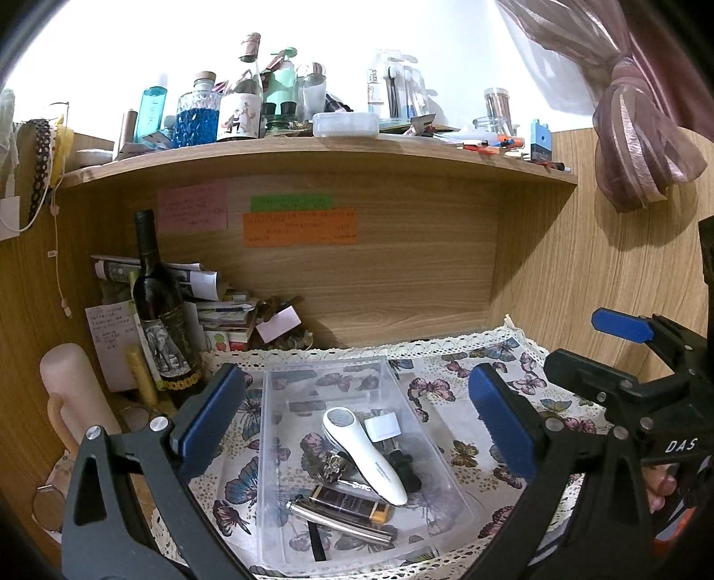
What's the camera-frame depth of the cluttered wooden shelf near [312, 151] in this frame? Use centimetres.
Approximately 24.6 cm

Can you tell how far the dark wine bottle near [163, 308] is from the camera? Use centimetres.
Approximately 28.2 cm

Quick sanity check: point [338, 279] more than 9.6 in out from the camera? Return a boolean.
True

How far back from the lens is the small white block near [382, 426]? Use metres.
Approximately 0.286 m

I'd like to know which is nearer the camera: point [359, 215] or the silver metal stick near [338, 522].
The silver metal stick near [338, 522]

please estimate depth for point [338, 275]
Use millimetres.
Approximately 514 mm

